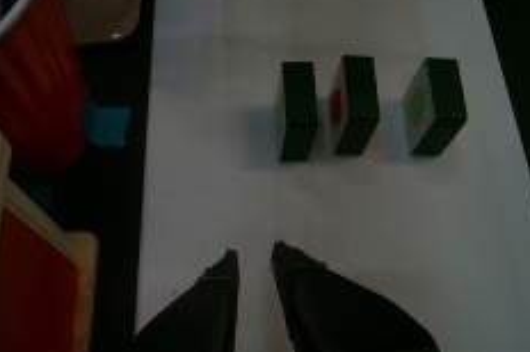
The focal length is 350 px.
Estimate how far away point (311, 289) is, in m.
0.10
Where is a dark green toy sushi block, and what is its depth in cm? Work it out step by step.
Position in the image: (435, 104)
Edge pixels: (405, 106), (464, 106)
Apparent size = 464 - 405 = 59 px
Actual size: about 3.9 cm
Depth = focal length * actual size / apparent size = 350 * 3.9 / 59 = 23.1 cm
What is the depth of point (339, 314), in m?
0.09
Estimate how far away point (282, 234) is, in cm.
23.1
